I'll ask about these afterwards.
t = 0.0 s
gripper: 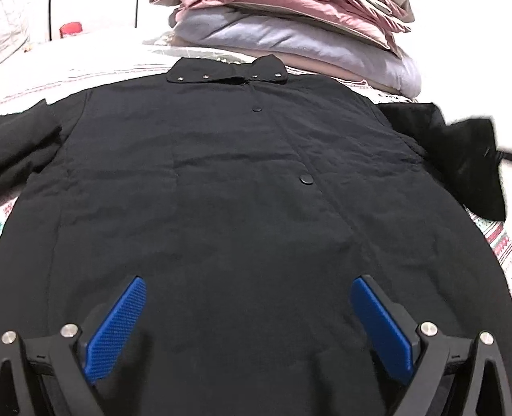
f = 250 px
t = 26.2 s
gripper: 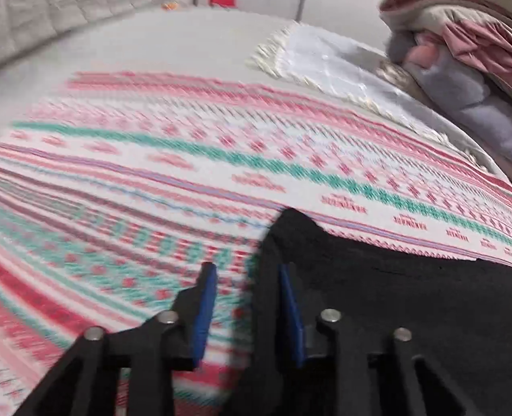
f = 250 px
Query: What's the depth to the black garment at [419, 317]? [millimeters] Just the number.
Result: 134
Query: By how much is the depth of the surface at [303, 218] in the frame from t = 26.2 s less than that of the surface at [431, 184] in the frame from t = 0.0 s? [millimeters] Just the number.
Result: 113
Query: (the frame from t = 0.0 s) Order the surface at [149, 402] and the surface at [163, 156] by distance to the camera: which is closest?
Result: surface at [149, 402]
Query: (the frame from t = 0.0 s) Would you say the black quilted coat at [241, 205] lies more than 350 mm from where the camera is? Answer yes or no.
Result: no
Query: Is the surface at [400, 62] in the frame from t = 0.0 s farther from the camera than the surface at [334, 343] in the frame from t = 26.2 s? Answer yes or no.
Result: yes
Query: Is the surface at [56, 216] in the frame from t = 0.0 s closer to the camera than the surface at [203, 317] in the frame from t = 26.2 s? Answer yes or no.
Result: no
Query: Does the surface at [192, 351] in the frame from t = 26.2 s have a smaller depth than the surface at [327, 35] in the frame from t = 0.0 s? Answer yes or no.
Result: yes
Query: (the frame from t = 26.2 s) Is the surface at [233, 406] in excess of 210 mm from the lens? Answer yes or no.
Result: no
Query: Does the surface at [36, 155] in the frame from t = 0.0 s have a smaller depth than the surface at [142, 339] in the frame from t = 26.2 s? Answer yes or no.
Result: no
